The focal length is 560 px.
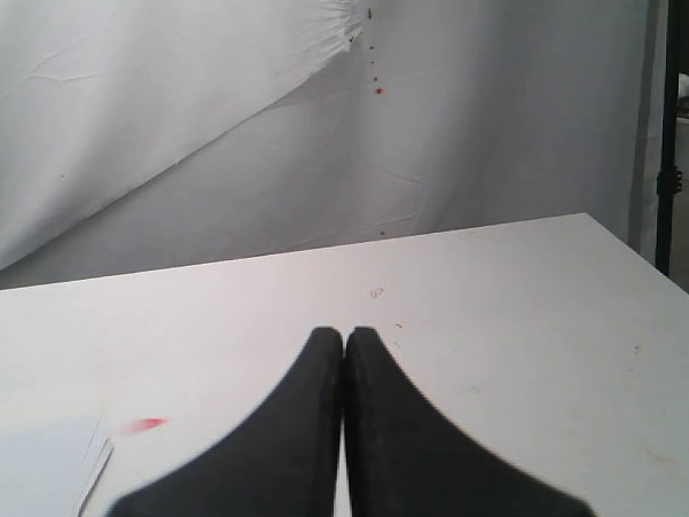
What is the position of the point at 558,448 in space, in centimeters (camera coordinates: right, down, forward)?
(14.0, 12.4, 38.0)

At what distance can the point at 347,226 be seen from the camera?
99.3 centimetres

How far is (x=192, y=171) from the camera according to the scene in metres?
0.922

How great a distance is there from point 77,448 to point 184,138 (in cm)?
57.5

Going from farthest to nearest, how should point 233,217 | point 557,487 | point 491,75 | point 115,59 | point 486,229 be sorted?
point 233,217 > point 491,75 > point 115,59 > point 486,229 > point 557,487

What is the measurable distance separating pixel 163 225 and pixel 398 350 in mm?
606

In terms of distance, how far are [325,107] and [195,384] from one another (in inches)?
21.38

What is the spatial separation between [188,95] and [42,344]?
44.6cm

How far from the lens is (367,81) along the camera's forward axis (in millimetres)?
880

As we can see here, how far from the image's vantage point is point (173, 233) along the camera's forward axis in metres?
0.975

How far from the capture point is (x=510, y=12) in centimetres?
85.3

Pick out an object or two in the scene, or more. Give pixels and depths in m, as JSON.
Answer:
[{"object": "paper", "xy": [28, 475], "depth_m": 0.404}]

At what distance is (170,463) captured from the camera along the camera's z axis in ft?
1.326

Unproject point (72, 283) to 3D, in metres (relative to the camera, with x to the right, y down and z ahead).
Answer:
(-0.338, 0.031, 0.703)

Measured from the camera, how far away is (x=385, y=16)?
2.756ft

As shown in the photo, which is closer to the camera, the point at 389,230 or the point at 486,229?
the point at 486,229

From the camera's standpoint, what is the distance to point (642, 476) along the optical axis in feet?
1.159

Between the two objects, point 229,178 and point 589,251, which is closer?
point 589,251
